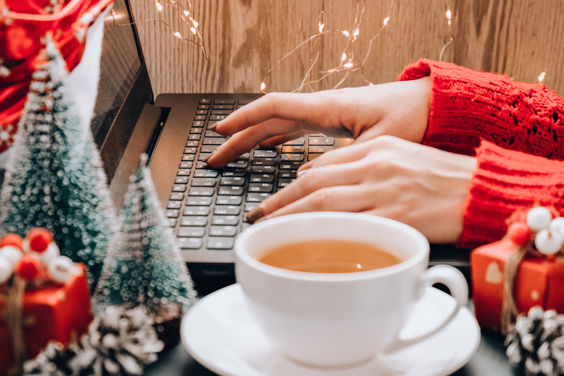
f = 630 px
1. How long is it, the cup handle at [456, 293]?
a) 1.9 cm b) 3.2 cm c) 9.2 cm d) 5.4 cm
d) 5.4 cm
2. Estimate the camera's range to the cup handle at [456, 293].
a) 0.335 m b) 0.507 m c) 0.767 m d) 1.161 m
a) 0.335 m
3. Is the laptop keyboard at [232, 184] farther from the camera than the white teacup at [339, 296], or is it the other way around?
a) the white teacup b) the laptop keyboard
b) the laptop keyboard
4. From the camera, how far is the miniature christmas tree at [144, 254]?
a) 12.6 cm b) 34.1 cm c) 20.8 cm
b) 34.1 cm
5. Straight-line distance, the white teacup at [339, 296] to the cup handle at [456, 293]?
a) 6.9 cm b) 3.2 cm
a) 6.9 cm
